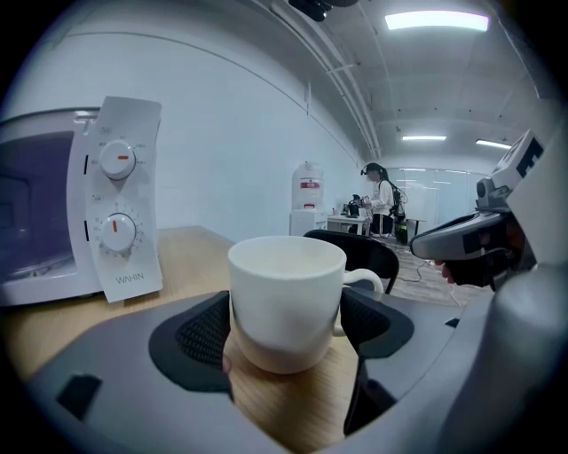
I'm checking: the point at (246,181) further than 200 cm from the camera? nope
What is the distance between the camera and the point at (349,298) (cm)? 6.9
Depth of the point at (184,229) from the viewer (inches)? 23.9
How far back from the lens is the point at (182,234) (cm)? 49.4
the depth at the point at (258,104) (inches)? 35.8
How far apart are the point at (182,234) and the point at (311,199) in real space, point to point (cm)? 109.6
